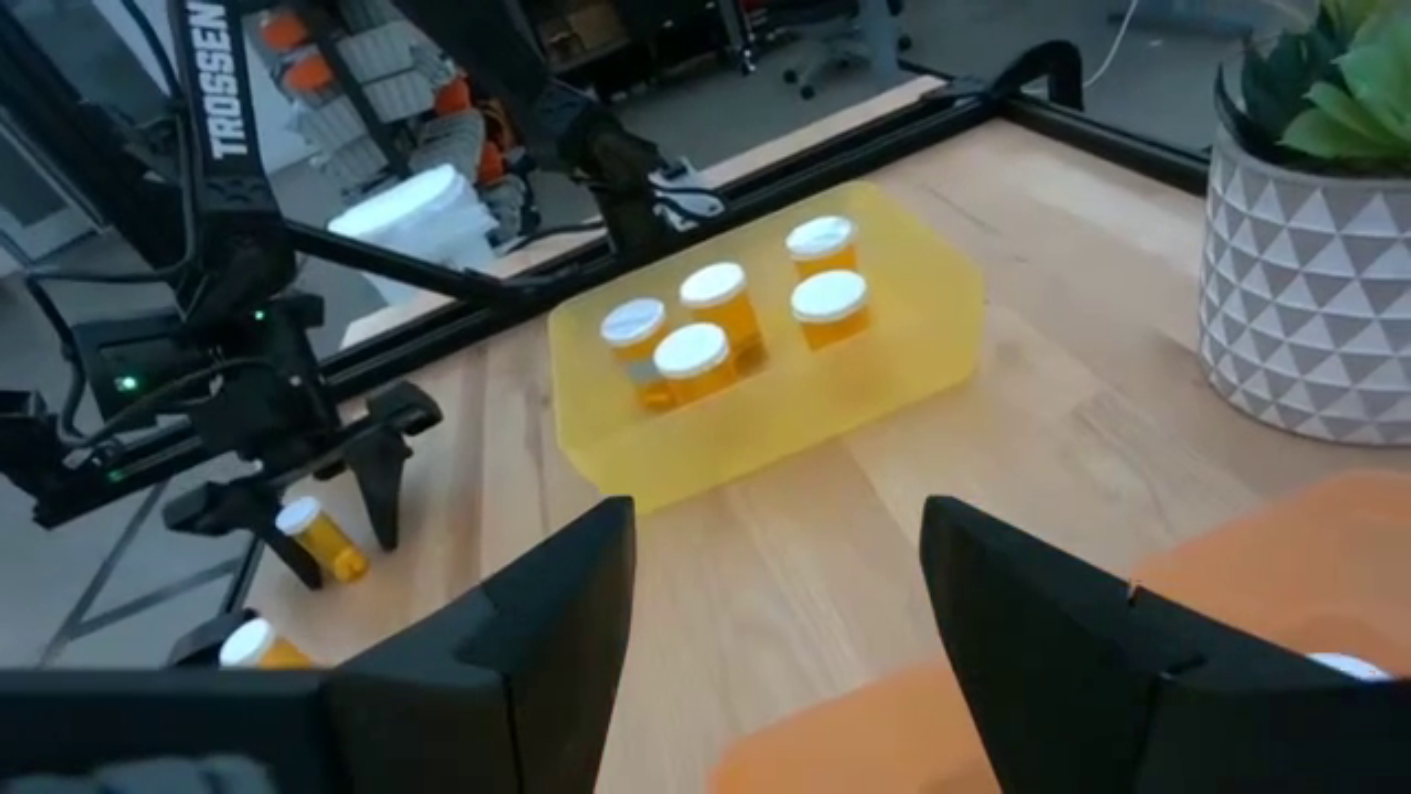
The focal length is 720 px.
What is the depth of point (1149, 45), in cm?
264.8
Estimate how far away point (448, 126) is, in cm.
280.9
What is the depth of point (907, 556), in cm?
34.8
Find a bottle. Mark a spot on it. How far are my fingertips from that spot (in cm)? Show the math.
Where the fingertips would meet: at (777, 522), depth ≈ 10.9 cm
Bottle: at (830, 296), depth ≈ 41.7 cm
Forward = object depth - fingertip depth = 41.7 - 10.9 = 30.8 cm
Right of the fingertips ≈ 6.0 cm
Down from the fingertips ≈ -7.9 cm
Total distance = sqrt(forward^2 + right^2 + down^2) = sqrt(30.8^2 + 6.0^2 + (-7.9)^2) = 32.4 cm
